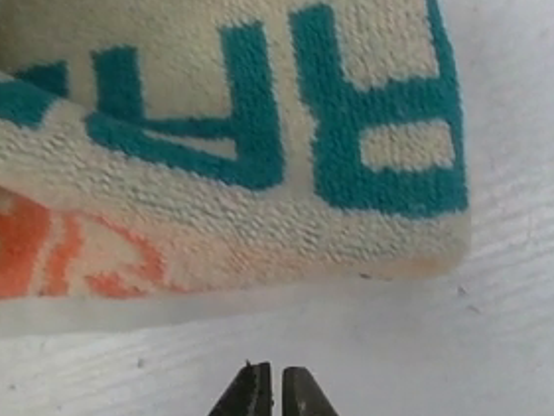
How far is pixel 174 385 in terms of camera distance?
0.185 meters

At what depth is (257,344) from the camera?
18.1 centimetres

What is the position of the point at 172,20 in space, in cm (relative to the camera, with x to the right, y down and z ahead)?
(-2.0, -3.6, 15.4)

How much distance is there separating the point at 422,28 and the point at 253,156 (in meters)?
0.038

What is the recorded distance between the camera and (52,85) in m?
0.158

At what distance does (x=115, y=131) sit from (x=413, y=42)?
0.055m

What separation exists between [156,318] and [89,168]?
64 mm

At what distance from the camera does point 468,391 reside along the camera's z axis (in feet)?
0.587

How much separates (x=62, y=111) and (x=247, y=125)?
0.033 m

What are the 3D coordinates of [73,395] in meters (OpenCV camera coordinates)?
(-0.050, 0.046, 0.189)

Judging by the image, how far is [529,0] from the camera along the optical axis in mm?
161

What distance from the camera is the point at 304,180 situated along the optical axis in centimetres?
13.7

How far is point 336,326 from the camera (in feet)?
0.586

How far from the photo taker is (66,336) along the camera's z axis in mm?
185

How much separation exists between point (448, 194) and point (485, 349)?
0.054 m

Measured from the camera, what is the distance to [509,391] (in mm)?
178

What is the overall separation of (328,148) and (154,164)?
31mm

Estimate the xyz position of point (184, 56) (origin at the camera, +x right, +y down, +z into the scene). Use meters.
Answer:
(-0.018, -0.029, 0.153)
